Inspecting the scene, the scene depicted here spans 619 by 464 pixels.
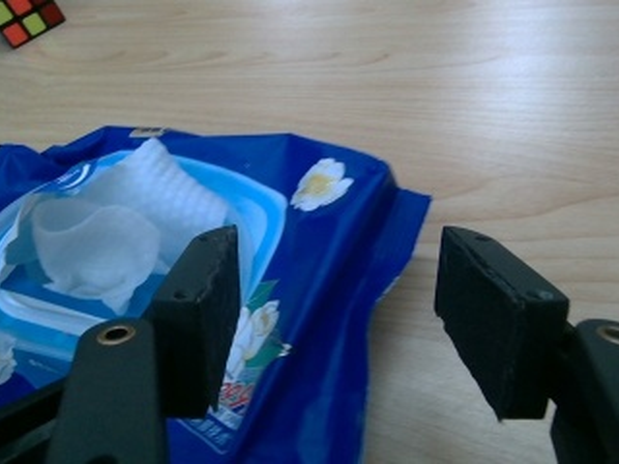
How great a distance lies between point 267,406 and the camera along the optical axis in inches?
3.86

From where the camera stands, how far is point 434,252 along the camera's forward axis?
6.87 inches

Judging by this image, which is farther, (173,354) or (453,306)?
(453,306)

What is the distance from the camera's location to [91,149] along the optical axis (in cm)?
20.0

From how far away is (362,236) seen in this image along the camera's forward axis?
13.1 cm

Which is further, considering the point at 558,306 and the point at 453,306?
the point at 453,306

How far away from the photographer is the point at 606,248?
16.2 cm

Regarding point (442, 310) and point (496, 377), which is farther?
point (442, 310)

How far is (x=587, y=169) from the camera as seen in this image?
0.610 feet

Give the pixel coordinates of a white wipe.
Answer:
(88, 240)

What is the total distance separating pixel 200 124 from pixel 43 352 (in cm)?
16.7

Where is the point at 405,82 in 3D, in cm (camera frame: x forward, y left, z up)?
(24.5, -5.6, 8.7)

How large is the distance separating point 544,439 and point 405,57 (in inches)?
8.58

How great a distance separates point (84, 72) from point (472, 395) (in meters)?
0.344

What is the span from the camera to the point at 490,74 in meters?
0.236

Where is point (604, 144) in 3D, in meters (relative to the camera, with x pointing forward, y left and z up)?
(0.193, -0.135, 0.040)

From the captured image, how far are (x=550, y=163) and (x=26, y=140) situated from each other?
0.314 m

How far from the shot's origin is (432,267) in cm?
17.0
